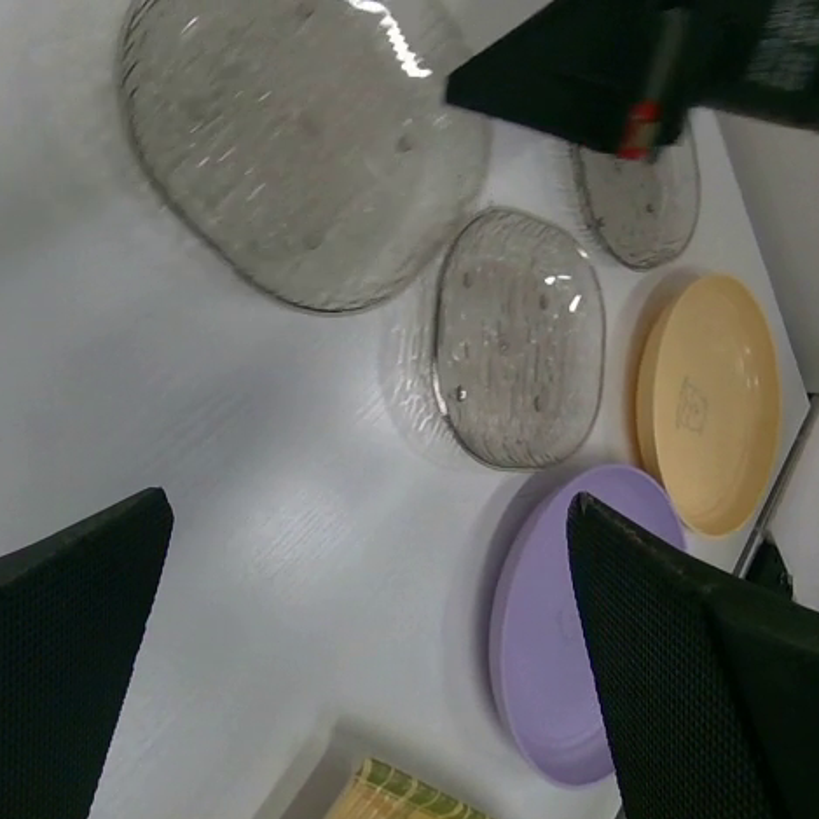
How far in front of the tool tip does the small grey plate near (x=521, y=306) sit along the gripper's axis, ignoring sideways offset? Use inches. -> approx. 9.1 in
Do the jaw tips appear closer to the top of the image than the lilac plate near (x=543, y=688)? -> yes
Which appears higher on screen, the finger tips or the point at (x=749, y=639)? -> the finger tips
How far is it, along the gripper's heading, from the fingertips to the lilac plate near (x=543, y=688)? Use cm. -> approx. 5.8 cm
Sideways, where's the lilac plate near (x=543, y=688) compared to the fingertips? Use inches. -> right 3.9 in
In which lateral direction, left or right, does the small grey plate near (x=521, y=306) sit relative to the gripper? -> right
